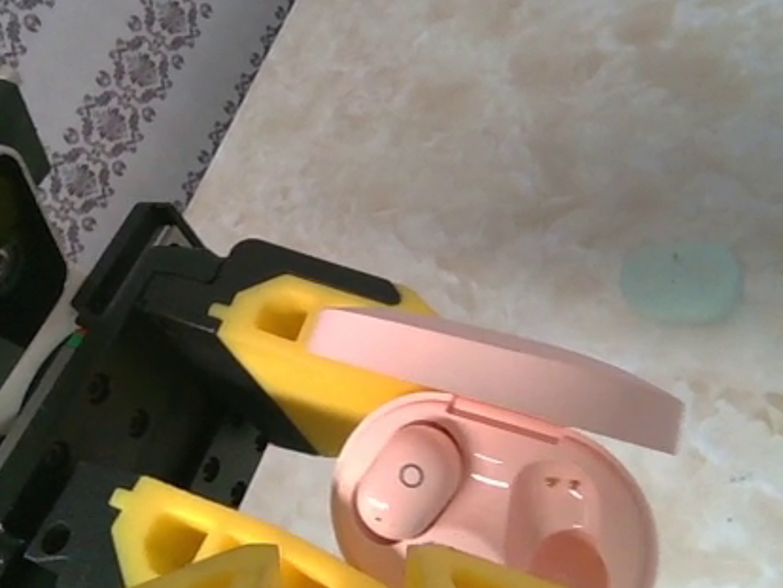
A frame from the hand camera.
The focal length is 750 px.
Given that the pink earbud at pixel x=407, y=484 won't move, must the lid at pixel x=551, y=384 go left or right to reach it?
left
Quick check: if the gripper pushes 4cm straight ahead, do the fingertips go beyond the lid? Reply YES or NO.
YES
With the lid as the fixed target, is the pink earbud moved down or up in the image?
up
